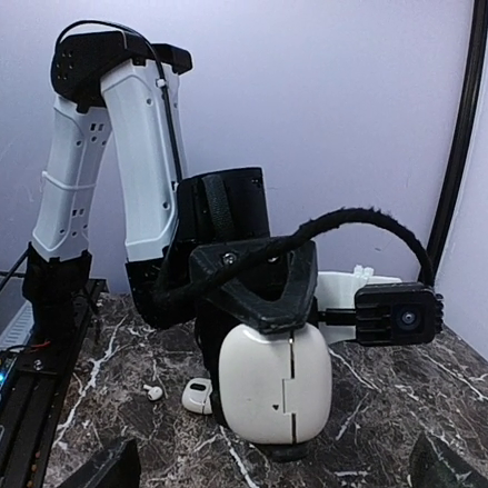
- To put the white earbud at pixel (x=152, y=391) dead centre, is aiming the camera a bit more to the left the correct fix?
[1] no [2] yes
- [2] yes
- Relative to the white earbud at pixel (x=152, y=391), is steering to the left a move toward or away from it?
[1] away from [2] toward
- [2] toward
